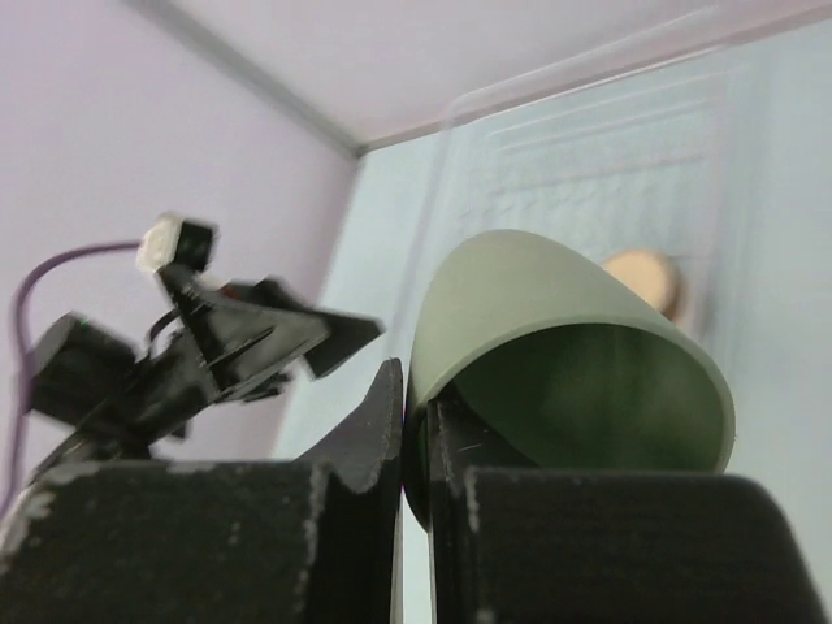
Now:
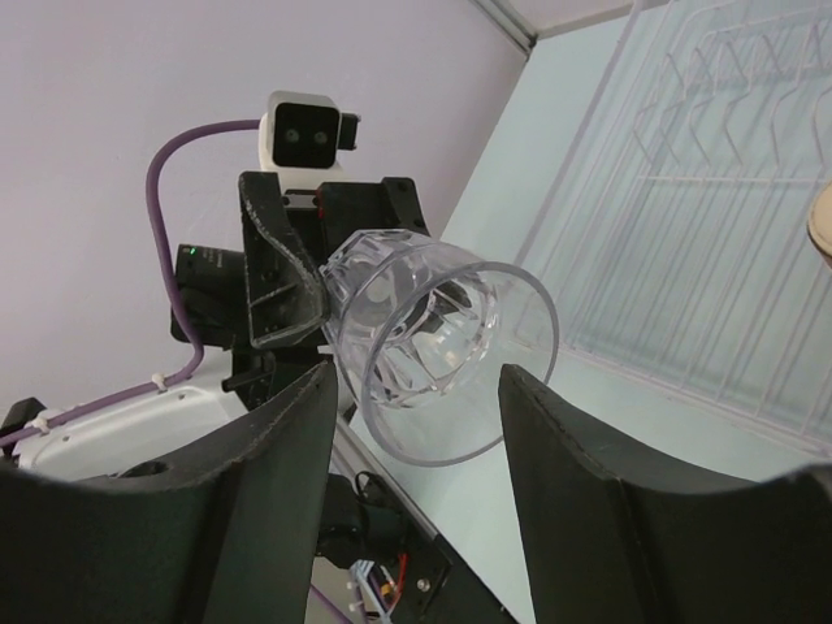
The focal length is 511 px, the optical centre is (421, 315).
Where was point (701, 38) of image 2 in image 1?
[495, 151]
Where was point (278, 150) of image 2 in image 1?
moved
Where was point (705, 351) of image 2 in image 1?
hidden
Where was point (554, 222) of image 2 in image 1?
[411, 310]
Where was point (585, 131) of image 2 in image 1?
[421, 229]
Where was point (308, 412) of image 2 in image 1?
on the gripper
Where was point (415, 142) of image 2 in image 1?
[270, 251]
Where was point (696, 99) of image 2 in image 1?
[501, 199]
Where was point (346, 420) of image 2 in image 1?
hidden
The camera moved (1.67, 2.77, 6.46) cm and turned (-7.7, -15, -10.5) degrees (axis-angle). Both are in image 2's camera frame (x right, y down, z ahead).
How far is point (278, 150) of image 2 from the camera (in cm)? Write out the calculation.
Same point in image 1: it moved, so can't triangulate
Depth by eye ≈ 31.0 cm
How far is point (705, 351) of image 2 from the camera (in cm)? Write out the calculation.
Same point in image 1: hidden, so can't triangulate
Depth by eye ≈ 43.1 cm
